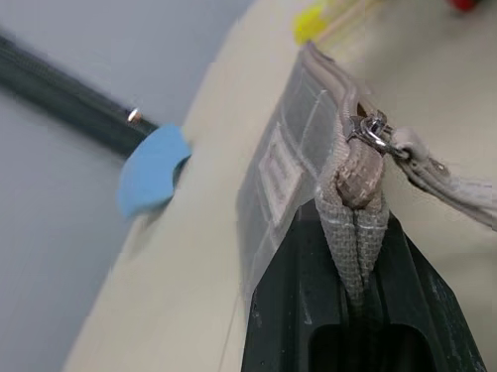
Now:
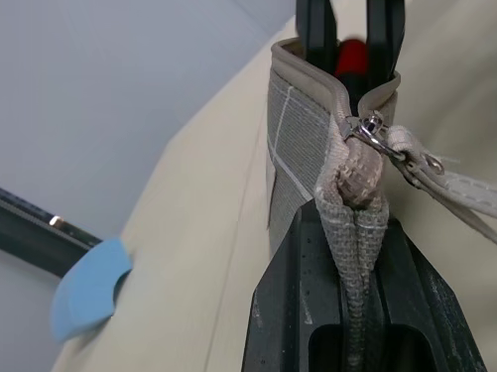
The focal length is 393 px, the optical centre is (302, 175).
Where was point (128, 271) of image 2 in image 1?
[188, 156]
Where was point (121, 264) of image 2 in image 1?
[180, 150]
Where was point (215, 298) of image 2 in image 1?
hidden
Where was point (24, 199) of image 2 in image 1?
[89, 84]
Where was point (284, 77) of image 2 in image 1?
moved
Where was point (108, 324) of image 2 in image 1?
[169, 206]
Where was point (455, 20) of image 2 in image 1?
out of view
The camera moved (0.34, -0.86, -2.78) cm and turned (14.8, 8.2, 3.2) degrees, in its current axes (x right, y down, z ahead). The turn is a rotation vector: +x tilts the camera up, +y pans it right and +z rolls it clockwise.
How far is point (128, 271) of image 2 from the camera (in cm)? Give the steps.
Match in image 1: (188, 156)
Lens distortion: small
Corrected for the turn = (188, 156) rotated by (-14.8, -8.2, -3.2) degrees = (122, 269)
Disparity in x = 122 − 128 = -6 px, too small to triangulate
Depth ≈ 54.6 cm
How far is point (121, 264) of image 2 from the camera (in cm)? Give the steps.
Match in image 1: (180, 150)
Lens distortion: small
Corrected for the turn = (180, 150) rotated by (-14.8, -8.2, -3.2) degrees = (113, 263)
Disparity in x = 113 − 121 = -8 px, too small to triangulate
Depth ≈ 52.9 cm
